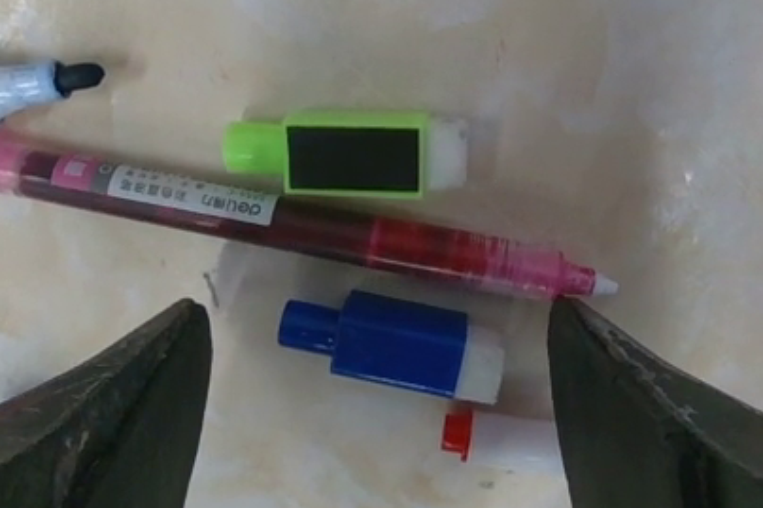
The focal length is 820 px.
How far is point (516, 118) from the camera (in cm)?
14.2
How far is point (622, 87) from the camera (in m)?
0.139
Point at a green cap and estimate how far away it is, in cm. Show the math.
Location: (252, 140)
Opposite edges: (223, 148), (286, 148)
Apparent size = 286 - 223 = 63 px
True size ≈ 1.1 cm
Distance from the camera = focal length × true size / apparent size = 820 × 1.1 / 63 = 14.3 cm
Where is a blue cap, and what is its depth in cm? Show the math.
Location: (391, 338)
Opposite edges: (282, 319), (463, 356)
Apparent size = √((463 - 282)² + (356 - 319)²) = 185 px
True size ≈ 3.3 cm
Distance from the camera = focal length × true size / apparent size = 820 × 3.3 / 185 = 14.6 cm
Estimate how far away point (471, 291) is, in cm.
15.0
